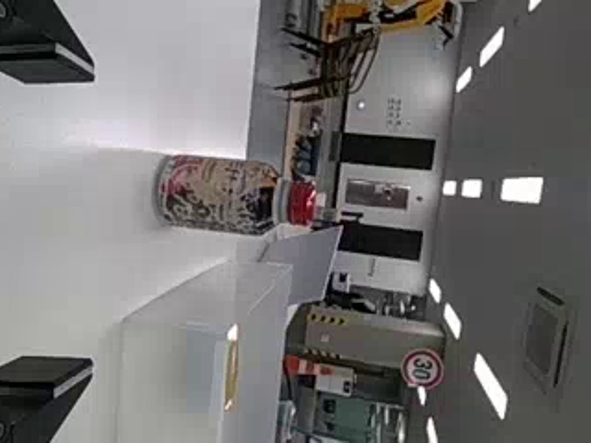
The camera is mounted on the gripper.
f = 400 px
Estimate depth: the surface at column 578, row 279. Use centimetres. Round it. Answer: 347 cm
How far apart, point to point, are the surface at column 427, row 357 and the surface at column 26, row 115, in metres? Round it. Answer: 4.99 m
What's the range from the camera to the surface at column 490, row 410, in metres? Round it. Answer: 4.85 m
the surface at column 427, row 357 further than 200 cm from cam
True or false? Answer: true
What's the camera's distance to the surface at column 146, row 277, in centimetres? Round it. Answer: 35 cm
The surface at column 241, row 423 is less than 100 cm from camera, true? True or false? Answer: true
